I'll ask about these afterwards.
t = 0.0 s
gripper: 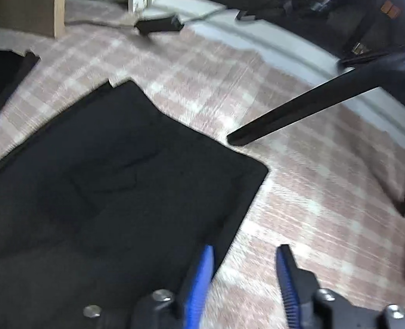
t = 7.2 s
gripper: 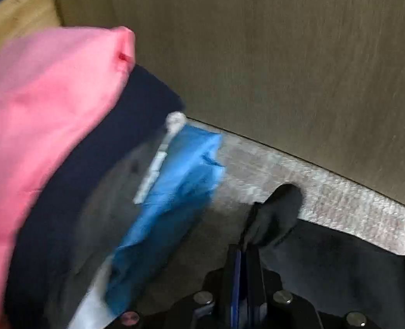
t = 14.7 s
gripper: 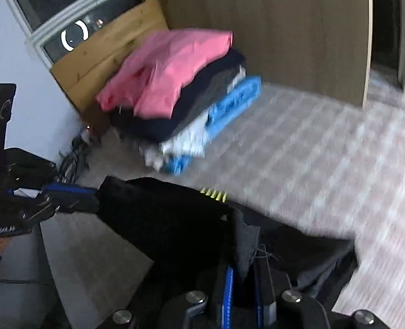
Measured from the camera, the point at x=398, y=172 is 23.2 cm away.
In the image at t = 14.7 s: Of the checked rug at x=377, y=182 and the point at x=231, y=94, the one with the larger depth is the point at x=231, y=94.
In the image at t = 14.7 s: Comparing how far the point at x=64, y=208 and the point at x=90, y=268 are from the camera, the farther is the point at x=90, y=268.
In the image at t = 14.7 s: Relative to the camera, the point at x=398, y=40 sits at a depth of 29.3 cm.
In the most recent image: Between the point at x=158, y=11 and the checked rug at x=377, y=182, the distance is 68.2 cm.
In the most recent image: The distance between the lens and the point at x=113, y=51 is 56.4 cm.
